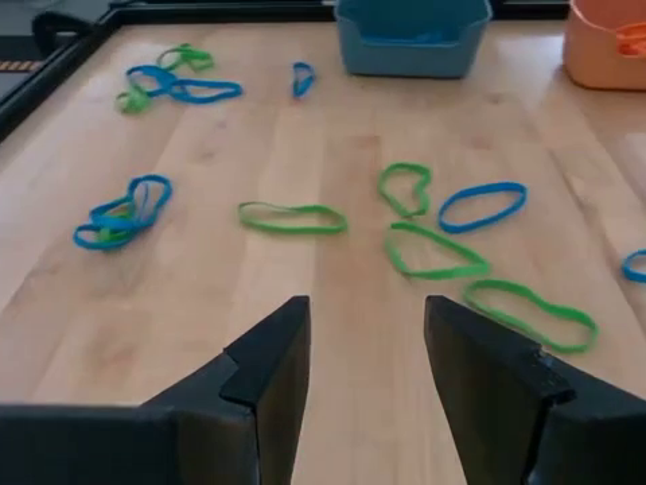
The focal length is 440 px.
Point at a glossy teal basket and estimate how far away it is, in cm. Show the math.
Location: (423, 54)
Endpoints: (339, 39), (481, 39)
Span in pixels = 481 - 339 = 142 px
Actual span ≈ 14.0 cm
Distance from the camera = focal length × actual span / span in pixels = 440 × 14.0 / 142 = 43.4 cm
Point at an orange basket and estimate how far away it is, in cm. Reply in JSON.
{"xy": [643, 45], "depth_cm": 41.4}
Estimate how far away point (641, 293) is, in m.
0.258
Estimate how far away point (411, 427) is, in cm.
20.8
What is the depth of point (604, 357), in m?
0.229
